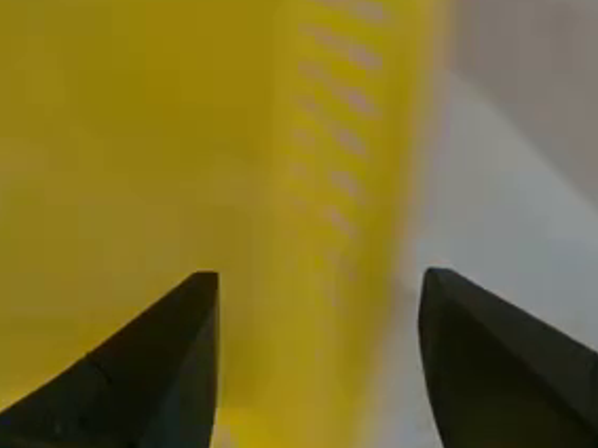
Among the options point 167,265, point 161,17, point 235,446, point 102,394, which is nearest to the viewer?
point 102,394

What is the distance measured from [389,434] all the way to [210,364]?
0.115 meters

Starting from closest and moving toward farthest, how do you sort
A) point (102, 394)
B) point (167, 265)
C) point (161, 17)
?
point (102, 394), point (161, 17), point (167, 265)

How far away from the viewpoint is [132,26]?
14.0 centimetres

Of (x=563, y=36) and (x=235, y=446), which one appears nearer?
(x=563, y=36)

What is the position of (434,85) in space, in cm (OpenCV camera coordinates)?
(3.0, -3.1, 15.4)

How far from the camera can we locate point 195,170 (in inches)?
6.11

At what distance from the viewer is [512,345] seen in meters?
0.081

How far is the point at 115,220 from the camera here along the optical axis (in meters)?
0.158

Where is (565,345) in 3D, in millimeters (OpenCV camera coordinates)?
(30, 14, 81)

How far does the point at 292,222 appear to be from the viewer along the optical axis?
6.26 inches

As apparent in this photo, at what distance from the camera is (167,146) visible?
0.152m

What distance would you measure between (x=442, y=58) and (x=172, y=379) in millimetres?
107

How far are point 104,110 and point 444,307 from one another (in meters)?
0.088

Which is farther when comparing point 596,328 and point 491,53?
point 596,328

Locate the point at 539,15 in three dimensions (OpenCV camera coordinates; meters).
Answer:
(0.053, -0.046, 0.151)

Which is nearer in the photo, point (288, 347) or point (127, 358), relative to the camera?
point (127, 358)

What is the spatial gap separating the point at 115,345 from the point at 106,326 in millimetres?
96

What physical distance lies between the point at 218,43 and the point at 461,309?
8.2 cm

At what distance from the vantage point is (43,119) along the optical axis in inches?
5.73

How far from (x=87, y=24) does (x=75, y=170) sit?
0.033 metres

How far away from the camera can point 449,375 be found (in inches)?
3.81

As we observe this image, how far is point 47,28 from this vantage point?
138mm
